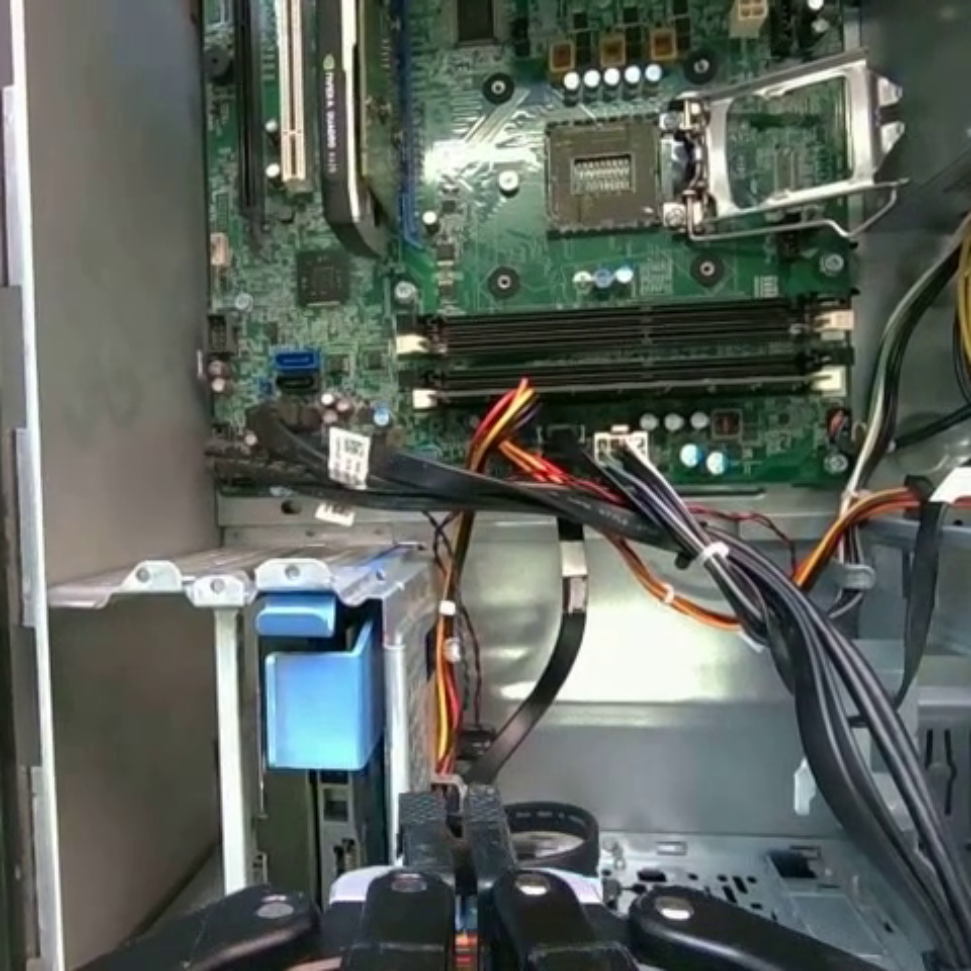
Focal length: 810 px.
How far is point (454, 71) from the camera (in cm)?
31.0
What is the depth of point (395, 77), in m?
0.29
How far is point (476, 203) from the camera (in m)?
0.31
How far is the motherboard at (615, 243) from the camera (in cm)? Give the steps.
Actual span ≈ 24.2 cm
Opposite edges: (211, 243), (850, 243)
Span in the image = 850 − 211 = 639 px
Distance from the camera = focal length × actual span ÷ span in the image = 810 × 24.2 ÷ 639 = 30.7 cm
